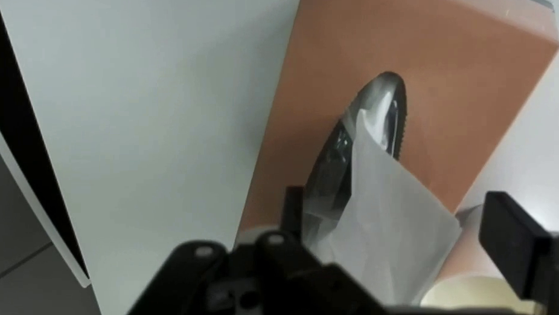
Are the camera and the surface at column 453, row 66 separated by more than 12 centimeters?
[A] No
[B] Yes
B
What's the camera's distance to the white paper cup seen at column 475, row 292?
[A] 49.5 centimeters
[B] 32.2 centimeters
B
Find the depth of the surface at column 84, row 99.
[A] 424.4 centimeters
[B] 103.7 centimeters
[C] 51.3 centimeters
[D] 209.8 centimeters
C
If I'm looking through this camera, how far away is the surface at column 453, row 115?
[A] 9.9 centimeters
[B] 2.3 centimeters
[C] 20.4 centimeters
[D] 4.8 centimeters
C
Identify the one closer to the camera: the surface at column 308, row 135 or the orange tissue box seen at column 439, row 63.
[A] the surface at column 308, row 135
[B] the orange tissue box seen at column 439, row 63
B
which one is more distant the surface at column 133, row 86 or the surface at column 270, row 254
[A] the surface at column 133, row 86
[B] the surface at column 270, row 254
A
